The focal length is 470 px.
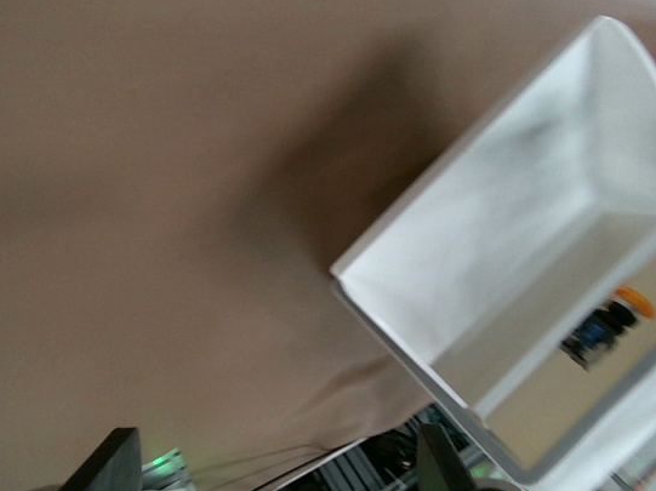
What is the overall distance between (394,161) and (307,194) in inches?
4.29

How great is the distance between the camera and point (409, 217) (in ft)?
1.257

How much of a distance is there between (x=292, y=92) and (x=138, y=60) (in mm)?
127

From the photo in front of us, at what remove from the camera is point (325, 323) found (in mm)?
595

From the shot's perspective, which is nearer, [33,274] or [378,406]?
[33,274]

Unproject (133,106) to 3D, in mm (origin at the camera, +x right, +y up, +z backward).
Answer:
(-138, 99, -330)

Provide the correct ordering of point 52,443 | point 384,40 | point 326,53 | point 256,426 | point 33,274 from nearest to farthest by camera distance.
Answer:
1. point 33,274
2. point 326,53
3. point 384,40
4. point 52,443
5. point 256,426

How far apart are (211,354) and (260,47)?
32.0 cm

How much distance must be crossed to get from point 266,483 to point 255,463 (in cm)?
8.0

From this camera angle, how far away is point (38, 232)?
33.8 centimetres

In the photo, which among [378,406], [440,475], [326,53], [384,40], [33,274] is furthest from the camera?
[378,406]

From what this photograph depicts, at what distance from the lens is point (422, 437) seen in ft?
0.462

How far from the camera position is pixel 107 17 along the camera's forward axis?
293 mm

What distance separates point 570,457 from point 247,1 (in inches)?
16.53

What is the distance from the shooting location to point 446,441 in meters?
0.135

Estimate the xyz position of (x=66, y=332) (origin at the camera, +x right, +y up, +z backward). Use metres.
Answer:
(-0.226, -0.076, -0.394)

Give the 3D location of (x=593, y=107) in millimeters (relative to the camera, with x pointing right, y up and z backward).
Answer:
(221, 115, -400)

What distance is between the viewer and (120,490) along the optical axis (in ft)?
0.427

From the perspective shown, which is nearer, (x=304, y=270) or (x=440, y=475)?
(x=440, y=475)

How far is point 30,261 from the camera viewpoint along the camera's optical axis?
1.134ft

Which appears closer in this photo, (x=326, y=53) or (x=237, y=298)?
(x=326, y=53)

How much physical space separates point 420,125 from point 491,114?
0.146 m

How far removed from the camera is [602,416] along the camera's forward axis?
0.359 m
